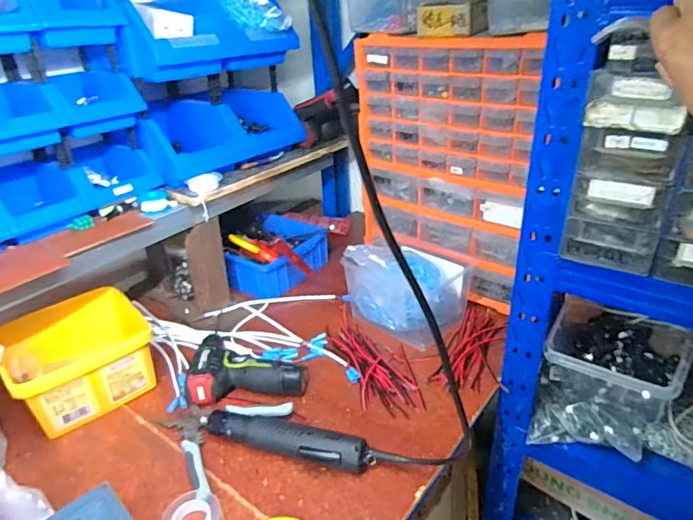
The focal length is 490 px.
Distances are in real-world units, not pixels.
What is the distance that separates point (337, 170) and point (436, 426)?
727mm

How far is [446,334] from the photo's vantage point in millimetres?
823

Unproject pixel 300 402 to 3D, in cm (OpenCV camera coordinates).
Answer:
(-6.8, 20.9, 71.3)

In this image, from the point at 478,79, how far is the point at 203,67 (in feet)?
1.432

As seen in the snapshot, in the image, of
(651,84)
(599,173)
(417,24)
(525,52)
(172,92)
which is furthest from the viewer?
(172,92)

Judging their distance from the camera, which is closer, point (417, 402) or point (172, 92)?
point (417, 402)

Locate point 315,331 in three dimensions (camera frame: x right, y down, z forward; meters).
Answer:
(-0.054, 0.126, 0.854)

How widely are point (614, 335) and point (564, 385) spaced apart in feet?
0.349

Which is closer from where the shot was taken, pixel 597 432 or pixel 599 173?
pixel 599 173

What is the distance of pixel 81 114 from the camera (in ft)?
2.305

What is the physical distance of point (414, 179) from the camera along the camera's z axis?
0.891m

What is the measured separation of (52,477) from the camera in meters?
0.604

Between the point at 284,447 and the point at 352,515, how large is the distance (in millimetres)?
115

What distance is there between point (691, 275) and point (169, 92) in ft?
2.919

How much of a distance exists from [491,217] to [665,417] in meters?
0.376

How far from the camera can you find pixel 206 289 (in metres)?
0.895

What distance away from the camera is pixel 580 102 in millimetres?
515

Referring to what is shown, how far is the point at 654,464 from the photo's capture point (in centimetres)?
69.0

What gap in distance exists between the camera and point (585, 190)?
542 millimetres

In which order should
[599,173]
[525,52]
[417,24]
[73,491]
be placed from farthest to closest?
[417,24]
[525,52]
[73,491]
[599,173]

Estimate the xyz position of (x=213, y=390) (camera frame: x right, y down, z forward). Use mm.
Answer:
(-191, 188, 696)

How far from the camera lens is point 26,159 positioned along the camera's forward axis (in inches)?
29.75

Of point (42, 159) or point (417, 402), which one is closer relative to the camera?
point (417, 402)
